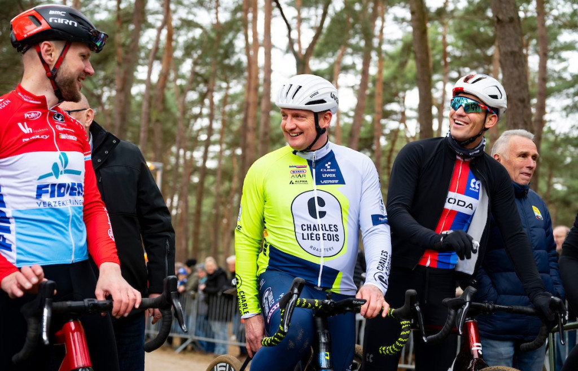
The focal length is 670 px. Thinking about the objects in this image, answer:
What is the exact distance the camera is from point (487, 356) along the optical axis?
4.98 m

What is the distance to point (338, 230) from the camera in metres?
3.98

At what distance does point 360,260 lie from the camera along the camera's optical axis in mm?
11117

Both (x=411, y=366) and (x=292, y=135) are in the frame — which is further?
(x=411, y=366)

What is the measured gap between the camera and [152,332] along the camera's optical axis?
1636 centimetres

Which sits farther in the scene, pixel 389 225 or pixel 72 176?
pixel 389 225

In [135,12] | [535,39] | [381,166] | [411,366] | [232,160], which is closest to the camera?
[411,366]

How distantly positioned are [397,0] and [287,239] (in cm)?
2203

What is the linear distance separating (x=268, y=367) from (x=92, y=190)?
54.7 inches

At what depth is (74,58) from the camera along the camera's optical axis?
10.7 feet

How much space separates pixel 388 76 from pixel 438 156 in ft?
97.5

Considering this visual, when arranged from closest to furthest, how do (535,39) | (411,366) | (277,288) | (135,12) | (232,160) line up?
(277,288)
(411,366)
(135,12)
(535,39)
(232,160)

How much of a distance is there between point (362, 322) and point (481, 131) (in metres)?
7.49

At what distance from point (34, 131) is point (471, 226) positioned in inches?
110

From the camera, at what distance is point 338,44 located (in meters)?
22.3

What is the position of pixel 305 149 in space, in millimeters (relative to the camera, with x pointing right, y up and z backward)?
(104, 223, -4180)

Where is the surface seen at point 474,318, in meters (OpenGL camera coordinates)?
(1.20, -0.87, -4.36)

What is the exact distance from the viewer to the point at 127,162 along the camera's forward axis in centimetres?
477

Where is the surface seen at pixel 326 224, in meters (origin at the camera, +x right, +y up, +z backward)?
(0.22, -0.23, -3.96)

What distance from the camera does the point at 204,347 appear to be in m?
15.6

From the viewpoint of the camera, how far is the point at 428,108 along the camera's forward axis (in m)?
15.5

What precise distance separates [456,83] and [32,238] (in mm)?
2988
